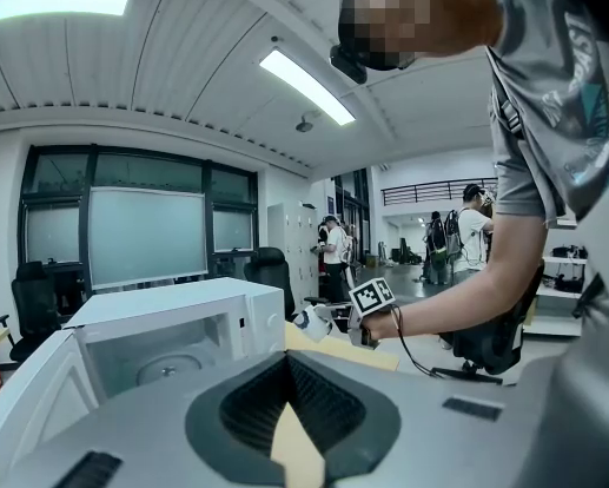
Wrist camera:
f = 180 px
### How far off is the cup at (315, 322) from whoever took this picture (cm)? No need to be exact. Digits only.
47

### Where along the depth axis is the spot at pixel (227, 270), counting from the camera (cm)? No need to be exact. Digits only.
286

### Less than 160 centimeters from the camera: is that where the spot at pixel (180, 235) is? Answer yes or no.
No

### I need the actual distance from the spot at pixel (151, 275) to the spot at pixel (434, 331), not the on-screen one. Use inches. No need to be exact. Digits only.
114

